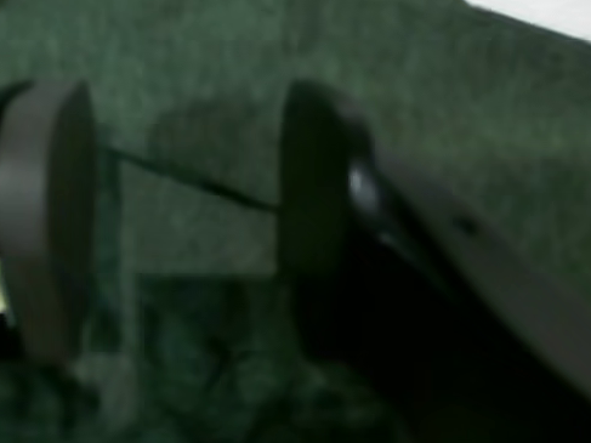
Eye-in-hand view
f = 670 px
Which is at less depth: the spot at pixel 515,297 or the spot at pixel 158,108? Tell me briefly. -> The spot at pixel 515,297, it seems.
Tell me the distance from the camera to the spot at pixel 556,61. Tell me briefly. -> Around 15.6 cm.
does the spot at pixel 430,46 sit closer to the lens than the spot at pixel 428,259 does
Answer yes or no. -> no
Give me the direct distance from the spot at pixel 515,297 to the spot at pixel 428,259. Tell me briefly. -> Looks like 1.2 cm.
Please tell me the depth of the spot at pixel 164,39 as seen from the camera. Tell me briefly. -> Maybe 15.0 cm.
